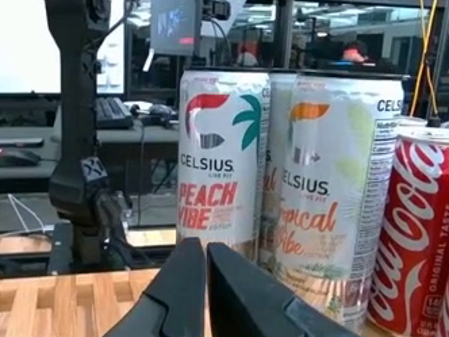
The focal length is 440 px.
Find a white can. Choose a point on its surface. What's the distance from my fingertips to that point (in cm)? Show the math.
Where the fingertips would meet: pixel (216, 255), depth ≈ 10.9 cm
White can: pixel (223, 94), depth ≈ 27.0 cm
Forward = object depth - fingertip depth = 27.0 - 10.9 = 16.1 cm
Right of the fingertips ≈ 2.0 cm
Down from the fingertips ≈ -7.2 cm
Distance = √(forward² + right² + down²) = √(16.1² + 2.0² + (-7.2)²) = 17.7 cm
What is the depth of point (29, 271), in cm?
65.8
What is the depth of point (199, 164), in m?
0.286
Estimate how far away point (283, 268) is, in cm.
25.5
